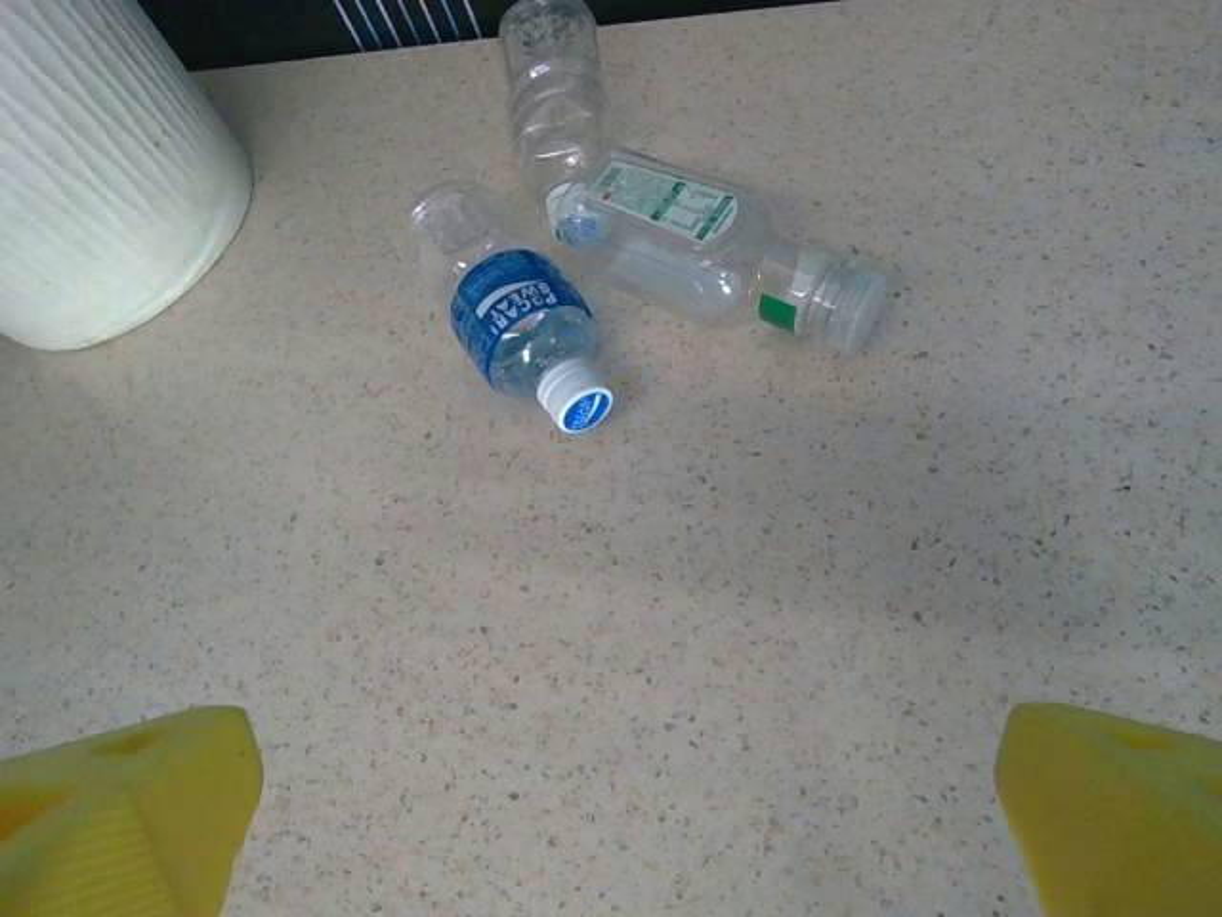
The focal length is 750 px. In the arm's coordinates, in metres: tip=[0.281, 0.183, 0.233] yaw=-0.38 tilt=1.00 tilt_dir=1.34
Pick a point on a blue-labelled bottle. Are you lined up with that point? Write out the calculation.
Blue-labelled bottle: at (524, 325)
Spot straight below the gripper: (765, 845)
Gap right in the image ≈ -0.083 m
Gap up in the image ≈ 0.215 m
Image right, in the arm's axes = (cos(yaw), sin(yaw)) = (cos(-0.38), sin(-0.38)) = (0.929, -0.371)
Image up, in the arm's axes = (-sin(yaw), cos(yaw)) = (0.371, 0.929)
Move = gap right × image right + gap up × image up = -0.083 × (0.929, -0.371) + 0.215 × (0.371, 0.929) = (0.003, 0.231) m
New position = tip + move = (0.281, 0.183) + (0.003, 0.231) = (0.284, 0.414) m
Distance to move = √(0.003² + 0.231²) = 0.231 m
Lined up (within 0.02 m)? 0.231 ≥ 0.02, so no
